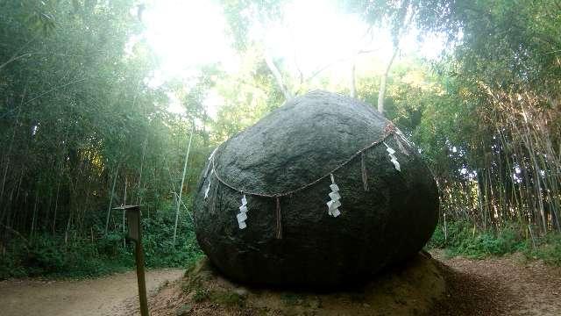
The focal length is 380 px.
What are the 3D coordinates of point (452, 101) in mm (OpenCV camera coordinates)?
(2928, -961, 6430)

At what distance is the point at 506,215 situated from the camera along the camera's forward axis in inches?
253

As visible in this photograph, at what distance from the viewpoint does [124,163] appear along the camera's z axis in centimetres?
788

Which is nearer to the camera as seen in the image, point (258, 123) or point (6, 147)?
point (258, 123)

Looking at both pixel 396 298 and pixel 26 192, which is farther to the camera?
pixel 26 192

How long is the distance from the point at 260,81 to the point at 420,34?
8.34m

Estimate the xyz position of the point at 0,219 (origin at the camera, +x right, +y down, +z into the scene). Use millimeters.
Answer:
(-4481, 975, 6051)

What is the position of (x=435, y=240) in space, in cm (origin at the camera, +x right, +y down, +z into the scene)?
(316, 169, 773)

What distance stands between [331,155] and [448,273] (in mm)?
2114

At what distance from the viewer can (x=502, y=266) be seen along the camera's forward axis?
534 centimetres

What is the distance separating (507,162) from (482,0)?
262 centimetres

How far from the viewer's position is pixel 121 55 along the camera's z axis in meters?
6.65

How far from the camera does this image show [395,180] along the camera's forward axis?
3348 millimetres

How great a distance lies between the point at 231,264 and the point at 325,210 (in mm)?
1050

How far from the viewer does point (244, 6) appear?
11.6 m

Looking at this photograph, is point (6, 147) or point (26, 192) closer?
point (6, 147)

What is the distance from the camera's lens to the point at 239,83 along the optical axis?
13500 mm

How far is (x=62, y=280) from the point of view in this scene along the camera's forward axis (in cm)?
621

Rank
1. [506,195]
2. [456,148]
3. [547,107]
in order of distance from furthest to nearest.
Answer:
[456,148] → [506,195] → [547,107]

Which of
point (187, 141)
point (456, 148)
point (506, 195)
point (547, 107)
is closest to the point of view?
point (547, 107)

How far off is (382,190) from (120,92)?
5.44 metres

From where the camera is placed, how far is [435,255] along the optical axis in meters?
6.95

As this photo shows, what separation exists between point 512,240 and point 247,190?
4841mm
